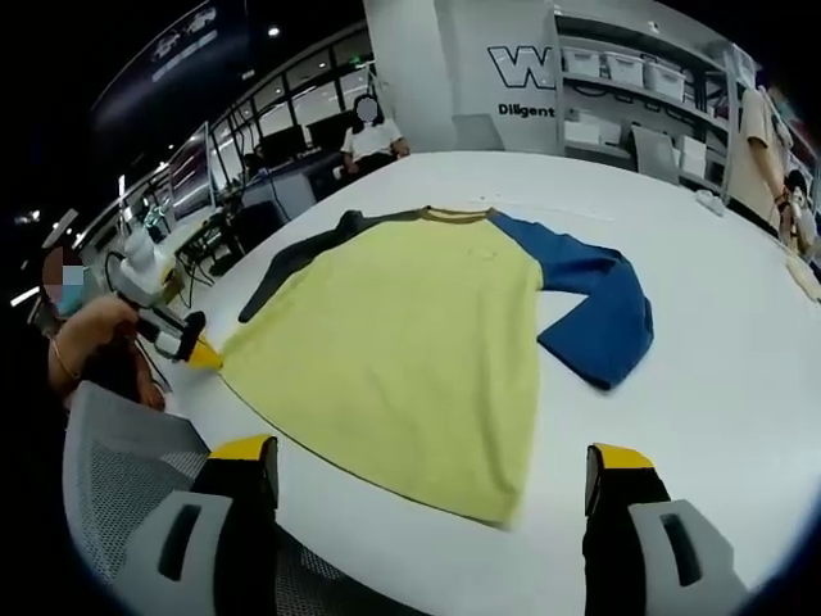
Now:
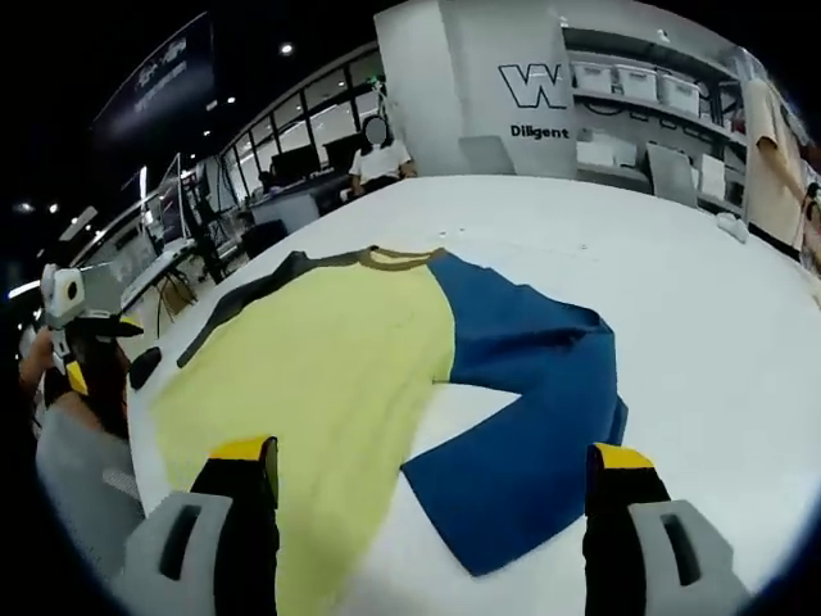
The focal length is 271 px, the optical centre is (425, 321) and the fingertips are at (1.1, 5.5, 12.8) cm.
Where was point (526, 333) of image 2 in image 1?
[580, 259]
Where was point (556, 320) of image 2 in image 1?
[594, 253]
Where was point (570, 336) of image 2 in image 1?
[606, 264]
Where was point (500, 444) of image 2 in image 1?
[590, 319]
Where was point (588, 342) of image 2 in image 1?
[618, 267]
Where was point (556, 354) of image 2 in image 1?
[601, 273]
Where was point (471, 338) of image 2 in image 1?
[548, 262]
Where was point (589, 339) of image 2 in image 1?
[618, 265]
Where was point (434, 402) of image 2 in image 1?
[538, 302]
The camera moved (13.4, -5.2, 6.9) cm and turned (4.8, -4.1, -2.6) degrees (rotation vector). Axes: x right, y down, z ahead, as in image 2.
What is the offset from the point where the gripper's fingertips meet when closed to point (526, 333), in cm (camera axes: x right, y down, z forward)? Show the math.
In image 1: (580, 259)
Lens distortion: too large to triangulate
Estimated depth ≈ 21.3 cm
Right of the camera ≈ 8.3 cm
Down from the camera ≈ 1.0 cm
From the fingertips = (right, down, depth) − fingertips = (8.3, 1.0, 21.3) − (1.1, 5.5, 12.8) = (7.2, -4.5, 8.5) cm
Is that point where the fingertips would close? no
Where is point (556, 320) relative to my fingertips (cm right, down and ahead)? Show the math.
In image 1: (594, 253)
Lens distortion: too large to triangulate
Estimated depth ≈ 22.1 cm
Right of the camera ≈ 11.6 cm
Down from the camera ≈ -0.1 cm
From the fingertips = (right, down, depth) − fingertips = (11.6, -0.1, 22.1) − (1.1, 5.5, 12.8) = (10.5, -5.6, 9.3) cm
Is that point where the fingertips would close? no
